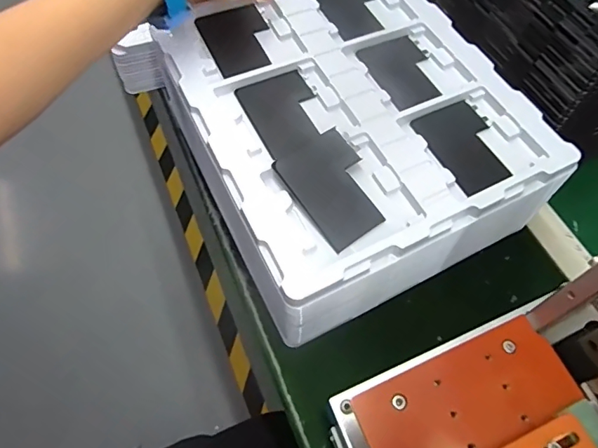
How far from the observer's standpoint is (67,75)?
0.354 metres

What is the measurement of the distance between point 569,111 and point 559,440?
0.918 ft

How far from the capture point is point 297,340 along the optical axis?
41.2 centimetres

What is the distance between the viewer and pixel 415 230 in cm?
34.5

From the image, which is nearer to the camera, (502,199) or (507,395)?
(507,395)

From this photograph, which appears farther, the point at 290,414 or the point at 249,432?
the point at 249,432

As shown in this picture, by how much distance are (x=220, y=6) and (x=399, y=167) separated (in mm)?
250

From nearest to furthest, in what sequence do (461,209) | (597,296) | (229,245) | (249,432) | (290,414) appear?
(597,296), (461,209), (290,414), (229,245), (249,432)

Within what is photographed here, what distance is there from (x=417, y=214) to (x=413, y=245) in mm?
29

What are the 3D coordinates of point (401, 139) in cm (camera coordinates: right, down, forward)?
(8.8, -7.2, 38.8)

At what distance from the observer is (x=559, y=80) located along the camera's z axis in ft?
1.318

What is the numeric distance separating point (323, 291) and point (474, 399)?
11.9cm

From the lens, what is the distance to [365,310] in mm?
424

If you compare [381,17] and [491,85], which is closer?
[491,85]

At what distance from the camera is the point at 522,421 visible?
29.2 centimetres

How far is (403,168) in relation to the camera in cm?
37.5

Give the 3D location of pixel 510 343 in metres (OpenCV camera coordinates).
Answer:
(0.144, 0.080, 0.313)

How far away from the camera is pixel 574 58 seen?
14.83 inches

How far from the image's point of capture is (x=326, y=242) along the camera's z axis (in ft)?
1.147

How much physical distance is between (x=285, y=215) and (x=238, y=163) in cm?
6.0

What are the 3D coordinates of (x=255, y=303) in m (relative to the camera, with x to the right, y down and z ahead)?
(-0.038, 0.072, 0.443)

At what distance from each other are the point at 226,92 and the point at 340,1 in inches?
6.95

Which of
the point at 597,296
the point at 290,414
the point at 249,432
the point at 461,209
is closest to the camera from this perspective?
the point at 597,296
